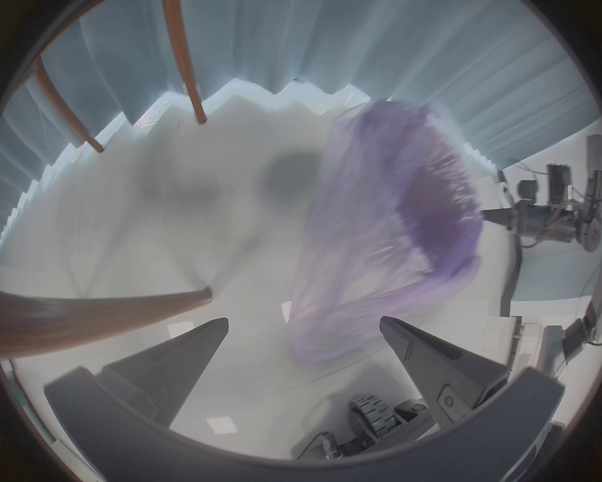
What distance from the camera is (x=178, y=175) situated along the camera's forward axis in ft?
0.981

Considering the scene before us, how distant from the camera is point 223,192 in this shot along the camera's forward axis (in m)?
0.320

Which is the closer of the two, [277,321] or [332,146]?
[277,321]

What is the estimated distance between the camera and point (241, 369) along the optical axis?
0.270 meters

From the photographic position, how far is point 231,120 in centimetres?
34.7

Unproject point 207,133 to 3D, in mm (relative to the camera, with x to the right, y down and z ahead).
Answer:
(-235, -272, 327)

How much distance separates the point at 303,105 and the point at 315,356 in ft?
2.213

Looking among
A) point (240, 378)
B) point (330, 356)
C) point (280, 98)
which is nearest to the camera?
point (240, 378)

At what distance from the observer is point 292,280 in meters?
0.329

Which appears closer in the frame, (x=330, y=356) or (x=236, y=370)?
(x=236, y=370)

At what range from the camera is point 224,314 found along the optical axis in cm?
28.5

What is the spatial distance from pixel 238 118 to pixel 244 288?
16.79 inches

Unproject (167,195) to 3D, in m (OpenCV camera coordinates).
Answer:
(-0.291, -0.100, 0.288)

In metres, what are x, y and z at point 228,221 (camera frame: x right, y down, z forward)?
(-0.147, -0.041, 0.315)

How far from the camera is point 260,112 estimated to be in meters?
0.370

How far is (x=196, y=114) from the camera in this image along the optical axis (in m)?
0.294

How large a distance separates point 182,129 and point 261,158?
0.243 metres

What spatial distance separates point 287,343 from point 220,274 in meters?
0.195

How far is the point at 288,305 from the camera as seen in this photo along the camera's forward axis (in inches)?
12.53

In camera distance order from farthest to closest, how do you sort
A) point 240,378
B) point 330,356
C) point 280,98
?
point 280,98, point 330,356, point 240,378

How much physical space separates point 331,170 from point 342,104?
30.7 cm

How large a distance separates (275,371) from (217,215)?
351mm
